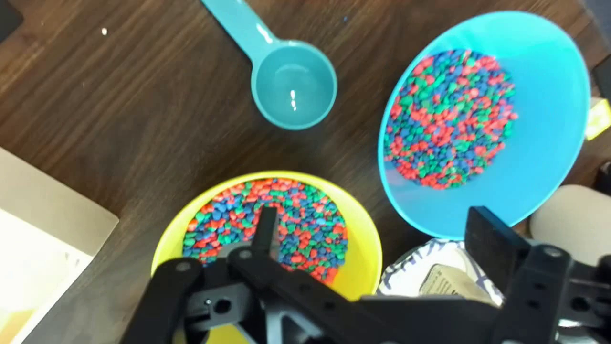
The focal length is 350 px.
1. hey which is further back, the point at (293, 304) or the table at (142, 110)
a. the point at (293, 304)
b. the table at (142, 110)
b
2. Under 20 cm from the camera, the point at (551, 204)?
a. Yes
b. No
b
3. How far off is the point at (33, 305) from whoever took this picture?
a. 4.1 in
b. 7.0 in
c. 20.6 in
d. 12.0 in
d
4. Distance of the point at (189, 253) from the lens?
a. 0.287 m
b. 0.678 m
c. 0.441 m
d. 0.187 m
a
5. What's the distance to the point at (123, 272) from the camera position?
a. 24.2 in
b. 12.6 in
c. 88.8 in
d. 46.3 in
b
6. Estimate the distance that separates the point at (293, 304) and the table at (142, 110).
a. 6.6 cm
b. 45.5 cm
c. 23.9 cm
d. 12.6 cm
c
